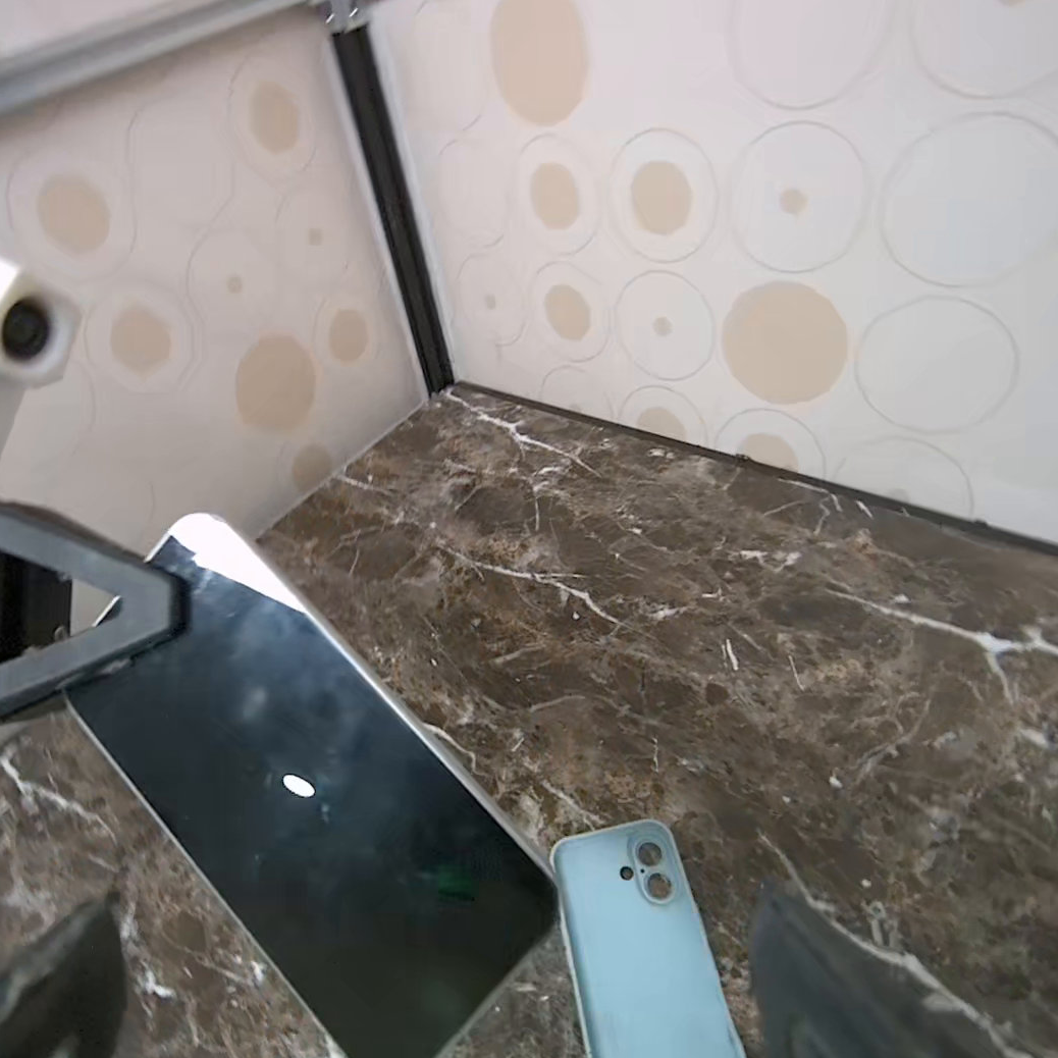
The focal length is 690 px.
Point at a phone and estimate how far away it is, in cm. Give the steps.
Location: (387, 888)
Endpoints: (163, 644), (485, 1003)
Size in the image = sqrt((485 - 163)^2 + (1003 - 644)^2) = 482 px
Real size ≈ 12.4 cm
Depth = focal length * real size / size in the image = 690 * 12.4 / 482 = 17.8 cm
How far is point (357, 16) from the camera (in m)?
0.678
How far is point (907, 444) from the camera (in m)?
0.560
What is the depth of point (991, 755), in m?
0.400
